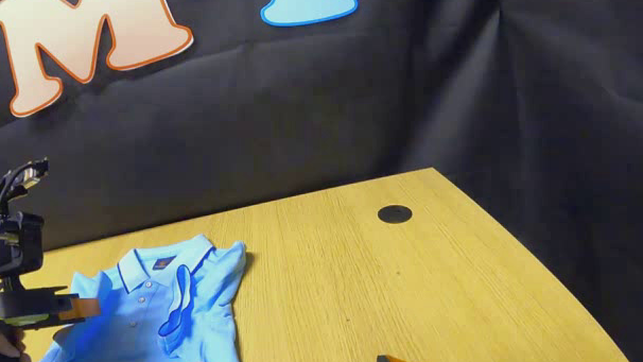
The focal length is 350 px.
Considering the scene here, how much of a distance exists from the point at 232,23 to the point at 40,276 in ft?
2.174

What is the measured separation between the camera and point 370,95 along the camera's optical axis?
59.6cm

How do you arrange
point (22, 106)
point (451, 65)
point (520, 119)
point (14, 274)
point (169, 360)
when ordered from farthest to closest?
1. point (520, 119)
2. point (451, 65)
3. point (22, 106)
4. point (169, 360)
5. point (14, 274)

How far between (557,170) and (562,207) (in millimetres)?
107

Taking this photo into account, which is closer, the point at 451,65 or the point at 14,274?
the point at 14,274

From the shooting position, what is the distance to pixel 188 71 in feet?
1.632

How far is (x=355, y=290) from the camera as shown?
39.3 centimetres

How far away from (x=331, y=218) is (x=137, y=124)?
381mm

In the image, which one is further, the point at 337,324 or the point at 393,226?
the point at 393,226

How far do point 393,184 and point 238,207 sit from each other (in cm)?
30.5

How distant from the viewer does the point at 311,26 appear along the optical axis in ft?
1.681

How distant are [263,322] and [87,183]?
459 mm

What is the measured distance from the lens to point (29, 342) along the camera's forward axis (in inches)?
12.46

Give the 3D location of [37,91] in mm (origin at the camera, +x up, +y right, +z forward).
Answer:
(203, -484, 418)

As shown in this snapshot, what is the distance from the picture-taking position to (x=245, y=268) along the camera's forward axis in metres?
0.463

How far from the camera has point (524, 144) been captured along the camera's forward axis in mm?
717

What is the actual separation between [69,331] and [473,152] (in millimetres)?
831

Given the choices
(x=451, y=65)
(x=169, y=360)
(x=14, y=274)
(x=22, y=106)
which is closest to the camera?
(x=14, y=274)

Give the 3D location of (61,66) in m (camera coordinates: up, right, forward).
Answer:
(0.244, -0.428, 0.417)

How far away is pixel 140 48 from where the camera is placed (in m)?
0.455

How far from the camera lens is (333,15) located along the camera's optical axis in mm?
512

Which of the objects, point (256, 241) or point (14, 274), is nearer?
point (14, 274)

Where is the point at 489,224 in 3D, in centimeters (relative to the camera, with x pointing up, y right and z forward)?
(-6.8, 26.2, 47.5)
